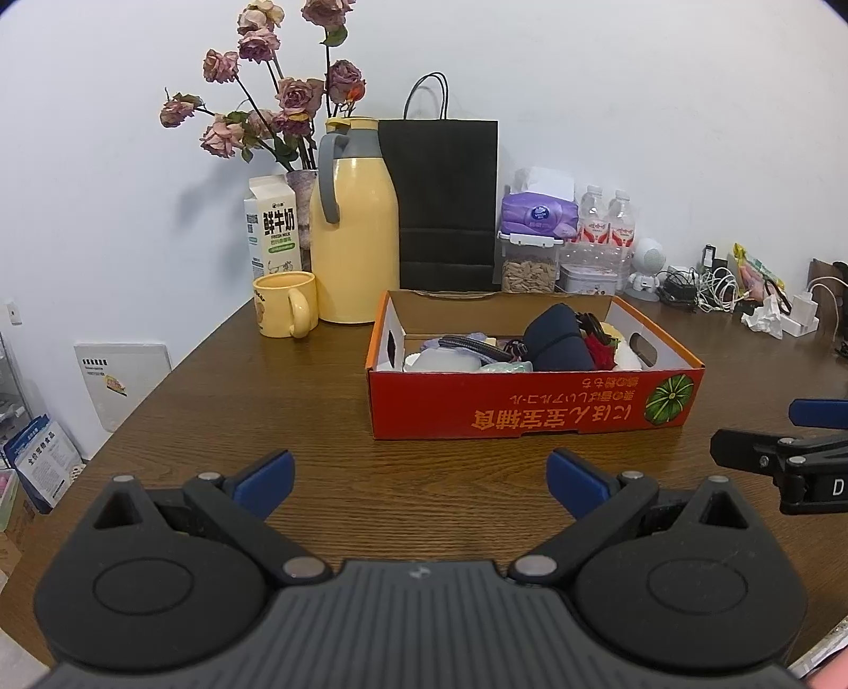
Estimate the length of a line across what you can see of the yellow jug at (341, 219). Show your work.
True size ~ 13.0 cm
Edge pixels: (310, 220), (398, 219)
Size in the image = sqrt((398 - 310)**2 + (220 - 219)**2) = 88 px
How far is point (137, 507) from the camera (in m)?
0.067
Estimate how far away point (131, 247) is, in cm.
78.6
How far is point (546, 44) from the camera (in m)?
0.596
